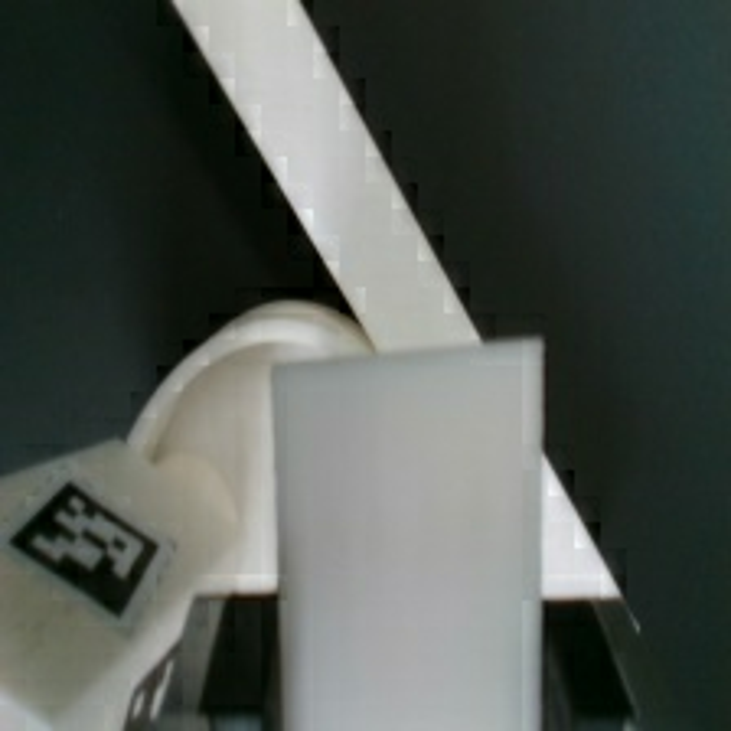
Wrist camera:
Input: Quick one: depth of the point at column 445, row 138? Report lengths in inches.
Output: Close to 5.8 inches.
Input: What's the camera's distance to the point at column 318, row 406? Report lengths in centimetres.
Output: The camera is 7.3 centimetres from the point at column 318, row 406.
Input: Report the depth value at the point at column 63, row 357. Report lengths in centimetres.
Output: The point at column 63, row 357 sits about 14.9 centimetres away.
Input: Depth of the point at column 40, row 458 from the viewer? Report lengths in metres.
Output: It's 0.154 metres away.
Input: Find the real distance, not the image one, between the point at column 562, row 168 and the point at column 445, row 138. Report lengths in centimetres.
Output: Approximately 3.6 centimetres.
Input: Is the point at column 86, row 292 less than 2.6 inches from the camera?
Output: Nope.
